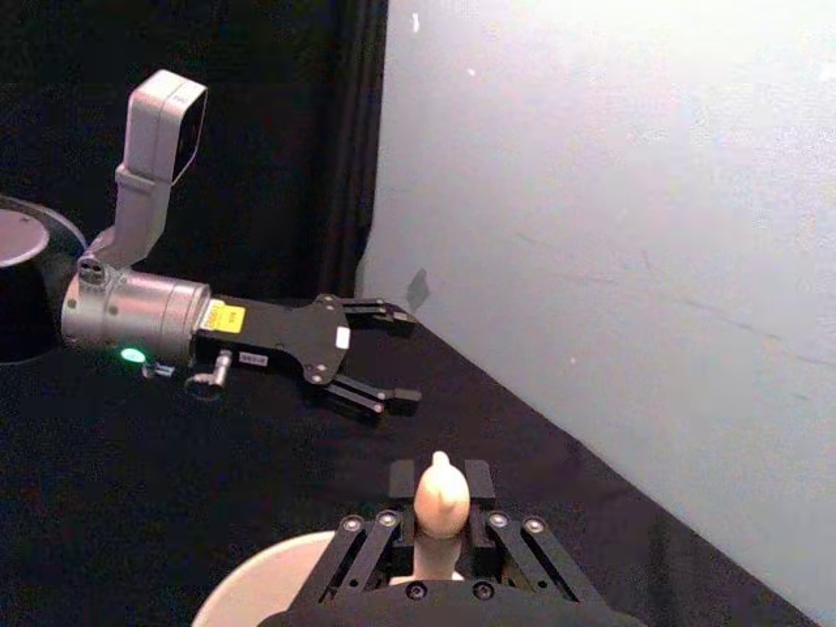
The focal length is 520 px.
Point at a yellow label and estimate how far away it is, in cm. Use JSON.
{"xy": [225, 319], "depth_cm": 33.7}
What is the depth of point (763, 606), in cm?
35.4
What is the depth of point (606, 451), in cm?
51.3
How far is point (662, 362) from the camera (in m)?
0.458
